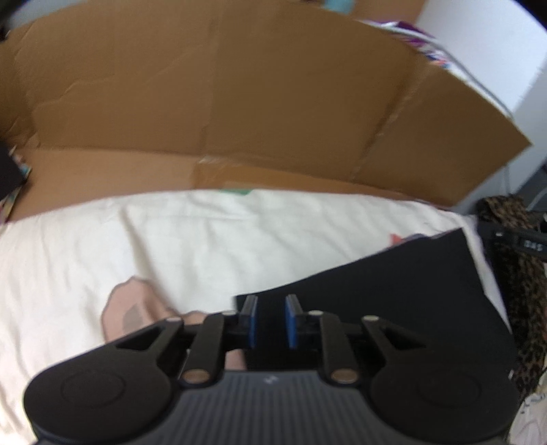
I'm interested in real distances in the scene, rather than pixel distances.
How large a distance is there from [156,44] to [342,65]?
19.4 centimetres

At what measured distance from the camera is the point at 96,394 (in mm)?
40

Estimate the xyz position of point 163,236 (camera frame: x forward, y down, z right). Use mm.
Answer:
(222, 12, -102)

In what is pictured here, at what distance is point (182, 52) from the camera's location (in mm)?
212

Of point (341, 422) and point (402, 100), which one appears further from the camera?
point (402, 100)

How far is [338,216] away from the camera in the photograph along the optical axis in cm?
29.1

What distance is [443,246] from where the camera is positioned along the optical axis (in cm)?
25.9

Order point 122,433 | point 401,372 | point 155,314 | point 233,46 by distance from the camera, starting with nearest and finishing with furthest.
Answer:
point 122,433 → point 401,372 → point 155,314 → point 233,46

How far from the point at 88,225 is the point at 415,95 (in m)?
0.362

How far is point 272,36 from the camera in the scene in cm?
20.2

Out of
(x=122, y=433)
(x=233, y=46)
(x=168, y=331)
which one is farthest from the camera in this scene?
(x=233, y=46)

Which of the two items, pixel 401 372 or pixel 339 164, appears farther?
pixel 339 164

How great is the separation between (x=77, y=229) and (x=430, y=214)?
44.3cm

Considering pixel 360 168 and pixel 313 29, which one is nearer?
pixel 313 29

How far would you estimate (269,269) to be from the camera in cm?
23.2

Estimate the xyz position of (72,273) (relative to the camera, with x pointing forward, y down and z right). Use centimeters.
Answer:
(17.7, 4.2, -18.4)

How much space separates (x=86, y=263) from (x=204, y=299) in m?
0.118

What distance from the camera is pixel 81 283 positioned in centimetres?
17.5

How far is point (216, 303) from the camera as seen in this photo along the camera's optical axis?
201mm

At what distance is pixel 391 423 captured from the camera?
0.036 metres

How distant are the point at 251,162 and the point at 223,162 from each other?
37 mm

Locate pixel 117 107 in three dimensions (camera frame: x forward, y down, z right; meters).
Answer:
(0.255, -0.149, -0.194)

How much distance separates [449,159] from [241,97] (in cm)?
28.8
